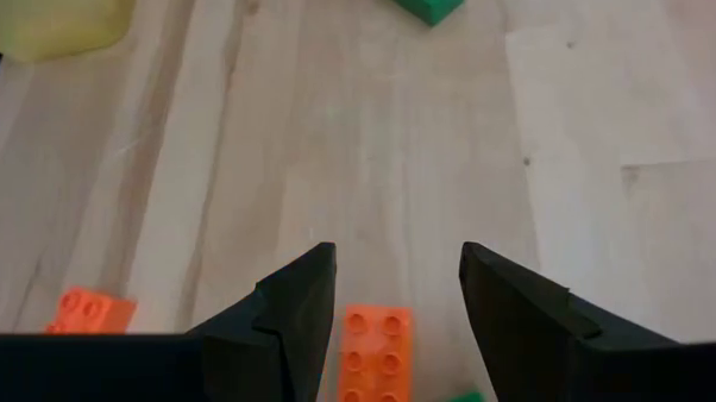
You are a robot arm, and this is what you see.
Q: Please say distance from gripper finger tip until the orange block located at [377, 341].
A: Roughly 81 mm
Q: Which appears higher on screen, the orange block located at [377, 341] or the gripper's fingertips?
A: The gripper's fingertips
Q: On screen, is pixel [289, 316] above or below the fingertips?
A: Below
